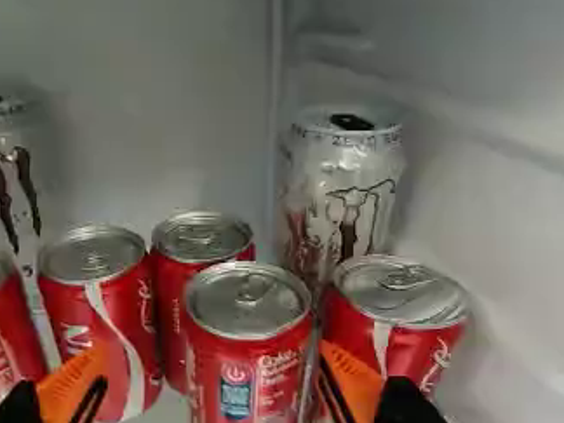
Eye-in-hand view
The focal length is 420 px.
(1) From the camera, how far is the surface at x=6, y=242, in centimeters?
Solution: It's 25.8 cm away.
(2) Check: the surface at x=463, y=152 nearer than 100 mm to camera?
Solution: No
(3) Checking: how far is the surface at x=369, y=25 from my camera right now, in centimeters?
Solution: It's roughly 27.4 cm from the lens.
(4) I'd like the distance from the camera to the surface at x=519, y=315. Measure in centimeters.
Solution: 20.3 cm or so.
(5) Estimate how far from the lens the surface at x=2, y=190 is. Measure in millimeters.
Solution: 244 mm from the camera.
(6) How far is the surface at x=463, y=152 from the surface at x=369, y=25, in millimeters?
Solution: It comes to 101 mm.
